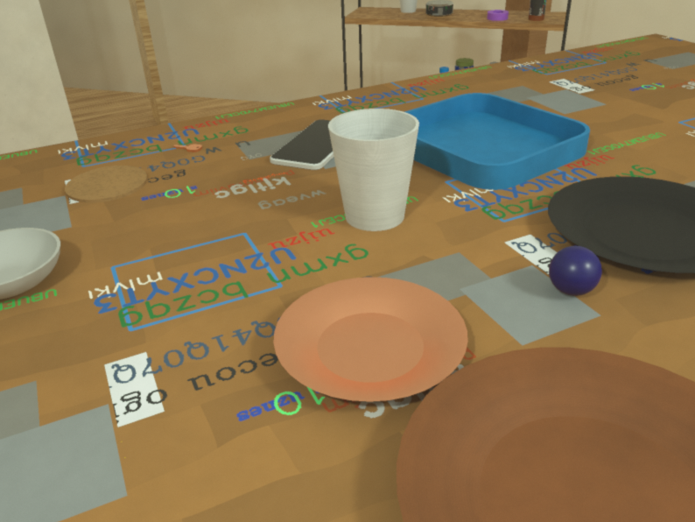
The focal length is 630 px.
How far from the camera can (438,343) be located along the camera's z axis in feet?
1.576

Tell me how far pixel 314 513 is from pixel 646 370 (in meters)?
0.246

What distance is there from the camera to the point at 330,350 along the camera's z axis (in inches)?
19.17

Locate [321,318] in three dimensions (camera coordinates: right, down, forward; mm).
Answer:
(-21, 47, 515)

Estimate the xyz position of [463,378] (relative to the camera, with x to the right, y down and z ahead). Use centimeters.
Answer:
(8.0, 8.1, 43.2)

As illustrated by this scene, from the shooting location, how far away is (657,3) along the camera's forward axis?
2.437m

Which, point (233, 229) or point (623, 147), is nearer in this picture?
point (233, 229)

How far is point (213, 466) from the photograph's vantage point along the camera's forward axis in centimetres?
40.2

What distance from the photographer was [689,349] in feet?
1.571

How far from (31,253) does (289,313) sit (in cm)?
29.1

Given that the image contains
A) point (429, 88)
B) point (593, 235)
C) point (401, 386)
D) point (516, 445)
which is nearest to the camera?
point (516, 445)

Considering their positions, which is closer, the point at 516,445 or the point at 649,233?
the point at 516,445

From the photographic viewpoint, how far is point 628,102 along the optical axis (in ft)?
3.106

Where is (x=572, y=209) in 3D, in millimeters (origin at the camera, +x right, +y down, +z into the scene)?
(234, -53, 649)

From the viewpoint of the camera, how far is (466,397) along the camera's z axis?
0.424 meters

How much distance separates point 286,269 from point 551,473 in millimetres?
304

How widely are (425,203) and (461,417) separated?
33.0 cm

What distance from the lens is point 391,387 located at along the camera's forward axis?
0.440 metres

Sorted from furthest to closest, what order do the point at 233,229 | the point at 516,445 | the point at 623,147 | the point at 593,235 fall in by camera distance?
the point at 623,147 → the point at 233,229 → the point at 593,235 → the point at 516,445

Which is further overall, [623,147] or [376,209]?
[623,147]

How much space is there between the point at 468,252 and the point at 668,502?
293 mm

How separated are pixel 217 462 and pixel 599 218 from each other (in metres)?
0.455

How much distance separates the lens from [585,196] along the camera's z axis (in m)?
0.671
